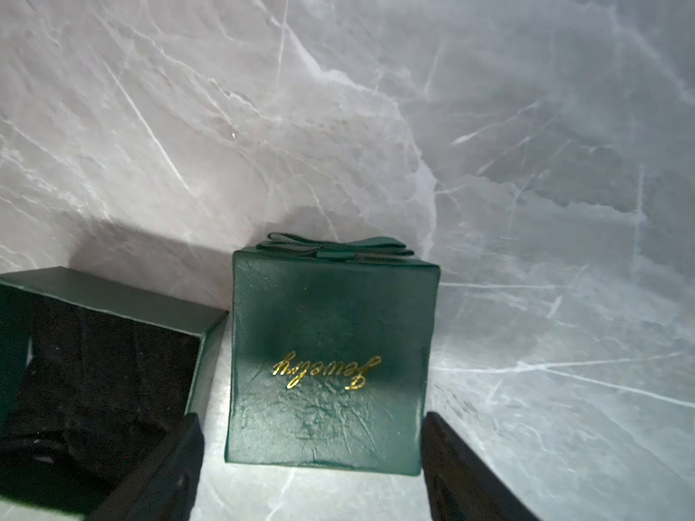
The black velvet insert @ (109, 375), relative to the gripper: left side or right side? left
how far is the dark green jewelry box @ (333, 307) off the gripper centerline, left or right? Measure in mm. 8 to the right
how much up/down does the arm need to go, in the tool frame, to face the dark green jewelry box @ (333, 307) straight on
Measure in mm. 17 up
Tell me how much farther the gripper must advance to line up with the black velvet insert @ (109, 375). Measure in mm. 32
